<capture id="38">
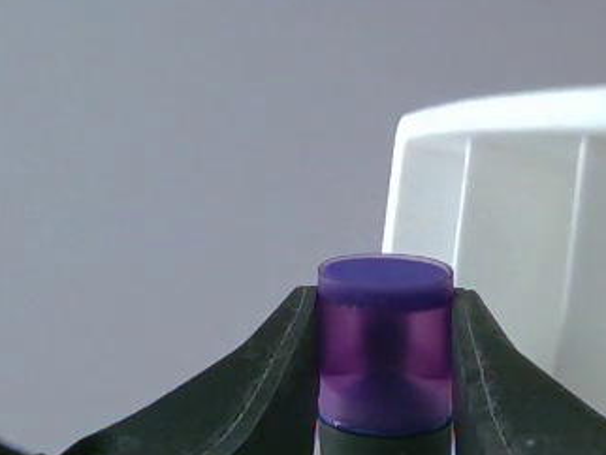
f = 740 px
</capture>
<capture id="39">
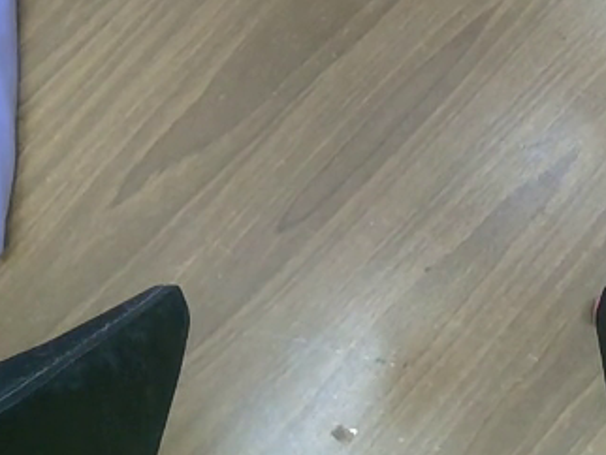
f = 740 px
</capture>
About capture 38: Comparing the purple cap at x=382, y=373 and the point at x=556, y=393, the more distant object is the purple cap at x=382, y=373.
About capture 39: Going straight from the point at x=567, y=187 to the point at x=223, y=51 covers 0.190 meters.
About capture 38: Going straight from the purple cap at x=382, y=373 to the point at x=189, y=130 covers 0.256 meters.
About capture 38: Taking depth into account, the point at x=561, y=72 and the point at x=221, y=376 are 0.334 meters apart.
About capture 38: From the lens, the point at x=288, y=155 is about 0.370 meters away.
